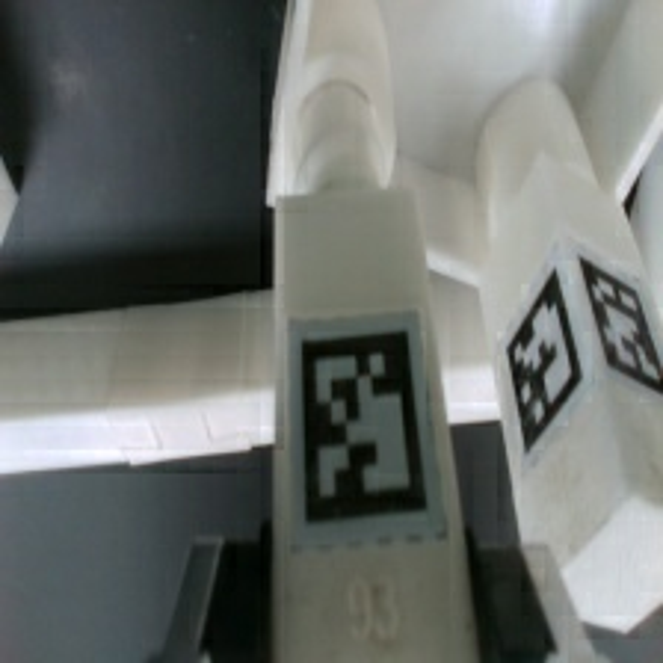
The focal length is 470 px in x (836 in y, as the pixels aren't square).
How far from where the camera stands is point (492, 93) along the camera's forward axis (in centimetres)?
15.6

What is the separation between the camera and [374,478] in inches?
2.74

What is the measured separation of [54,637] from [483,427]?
318 mm

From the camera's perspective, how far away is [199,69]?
15.2 cm

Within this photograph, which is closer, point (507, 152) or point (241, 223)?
point (507, 152)

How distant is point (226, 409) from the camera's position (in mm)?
179

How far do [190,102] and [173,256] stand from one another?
0.140ft

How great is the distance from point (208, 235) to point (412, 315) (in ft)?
0.399

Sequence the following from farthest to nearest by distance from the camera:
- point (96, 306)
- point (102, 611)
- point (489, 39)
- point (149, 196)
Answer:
point (102, 611)
point (96, 306)
point (149, 196)
point (489, 39)

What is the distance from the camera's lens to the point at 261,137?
16.3 cm

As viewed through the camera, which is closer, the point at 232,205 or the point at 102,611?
the point at 232,205

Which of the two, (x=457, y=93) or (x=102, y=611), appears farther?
(x=102, y=611)

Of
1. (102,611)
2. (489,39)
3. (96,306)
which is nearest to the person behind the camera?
(489,39)

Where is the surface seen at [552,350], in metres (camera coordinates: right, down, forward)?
(0.055, 0.004, 0.119)

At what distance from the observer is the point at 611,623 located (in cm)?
11.7

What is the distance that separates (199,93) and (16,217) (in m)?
0.080

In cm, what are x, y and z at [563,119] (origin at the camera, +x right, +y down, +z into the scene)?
(7.1, -3.6, 14.7)

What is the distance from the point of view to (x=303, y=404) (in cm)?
7.3

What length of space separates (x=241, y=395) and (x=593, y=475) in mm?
118

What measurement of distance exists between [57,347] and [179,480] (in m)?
0.084

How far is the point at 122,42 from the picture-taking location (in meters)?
0.148

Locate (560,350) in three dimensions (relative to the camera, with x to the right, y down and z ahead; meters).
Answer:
(0.056, 0.003, 0.117)

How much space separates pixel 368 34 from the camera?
12.7cm
